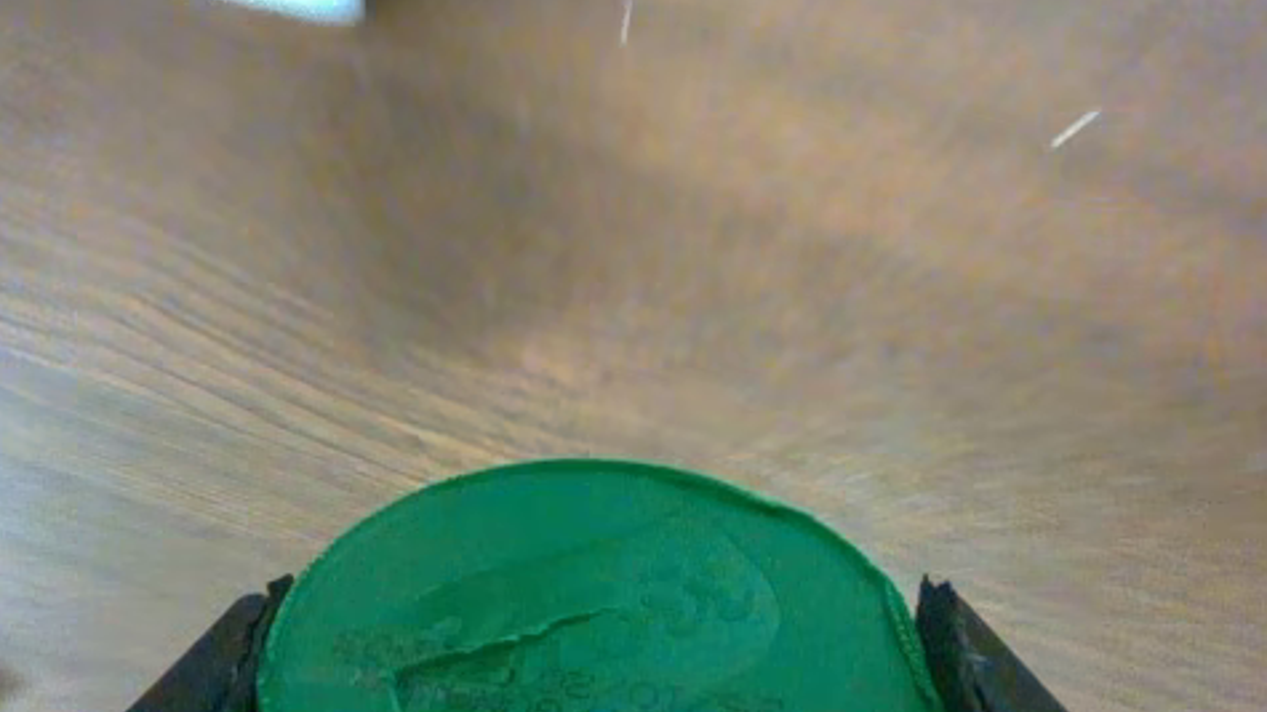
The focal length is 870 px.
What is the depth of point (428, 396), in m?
0.223
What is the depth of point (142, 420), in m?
0.222
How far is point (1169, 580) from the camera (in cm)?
22.7
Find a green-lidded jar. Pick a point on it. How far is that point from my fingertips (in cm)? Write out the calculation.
Where the fingertips would meet: at (580, 650), depth: about 9.5 cm
Green-lidded jar: at (585, 638), depth: about 7.3 cm
Forward = object depth - fingertip depth = 7.3 - 9.5 = -2.2 cm
Right of the fingertips: about 0.0 cm
Down from the fingertips: about -0.9 cm
Distance = sqrt(forward^2 + right^2 + down^2) = sqrt((-2.2)^2 + 0.0^2 + (-0.9)^2) = 2.4 cm
